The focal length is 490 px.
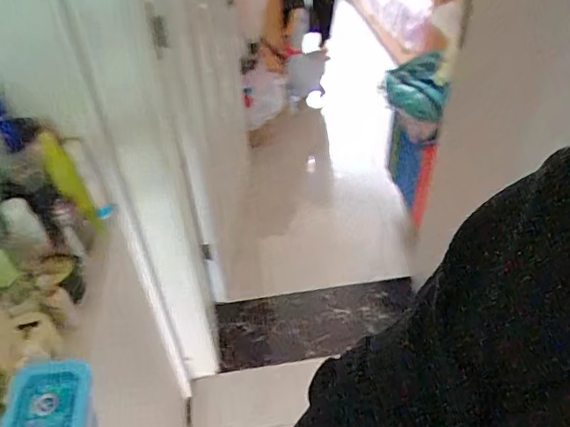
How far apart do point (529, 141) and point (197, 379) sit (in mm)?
1162

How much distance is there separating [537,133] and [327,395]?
37.61 inches

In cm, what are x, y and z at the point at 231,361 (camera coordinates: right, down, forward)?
(-18.0, 50.0, 166.9)

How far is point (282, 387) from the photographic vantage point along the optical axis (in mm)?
1532

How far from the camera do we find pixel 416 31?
8.704 ft

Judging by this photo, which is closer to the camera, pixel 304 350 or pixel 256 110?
pixel 304 350

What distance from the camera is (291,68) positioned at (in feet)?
8.847

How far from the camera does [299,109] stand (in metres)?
2.812

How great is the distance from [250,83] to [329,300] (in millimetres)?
1092

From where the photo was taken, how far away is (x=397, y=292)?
1.712 meters

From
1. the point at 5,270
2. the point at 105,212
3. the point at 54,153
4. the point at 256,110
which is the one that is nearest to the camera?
the point at 5,270

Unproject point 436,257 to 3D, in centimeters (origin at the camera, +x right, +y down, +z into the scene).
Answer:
(48.9, 14.3, 159.3)

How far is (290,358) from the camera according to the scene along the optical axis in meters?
1.723

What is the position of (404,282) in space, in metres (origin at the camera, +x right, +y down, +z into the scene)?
(0.419, 0.243, 1.738)

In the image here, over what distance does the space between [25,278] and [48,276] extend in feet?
0.106

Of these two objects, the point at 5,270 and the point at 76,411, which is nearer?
the point at 76,411

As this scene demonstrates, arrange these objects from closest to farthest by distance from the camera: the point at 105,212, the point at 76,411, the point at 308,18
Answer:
1. the point at 76,411
2. the point at 105,212
3. the point at 308,18

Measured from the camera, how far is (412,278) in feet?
5.572

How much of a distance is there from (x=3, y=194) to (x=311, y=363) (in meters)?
1.114

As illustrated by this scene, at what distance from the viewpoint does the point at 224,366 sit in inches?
64.84

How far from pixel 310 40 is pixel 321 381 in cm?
266.8

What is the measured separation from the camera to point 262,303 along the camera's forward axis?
1790 mm

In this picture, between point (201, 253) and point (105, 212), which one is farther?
point (201, 253)
